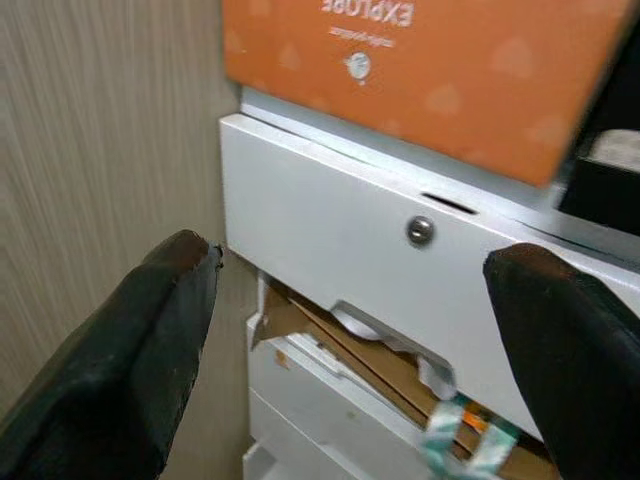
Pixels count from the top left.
Question: Is the spot at column 259, row 284 out past 70 centimeters from the camera?
Answer: no

Question: Is the spot at column 266, row 314 out past 30 centimeters from the camera?
Answer: yes

Question: Is the spot at column 322, row 226 out past 80 centimeters from the camera?
Answer: no

Question: Is the spot at column 614, row 305 out past 4.1 centimeters from the camera?
Answer: yes

Question: Is the spot at column 581, row 389 out past 11 centimeters from the camera?
Answer: no

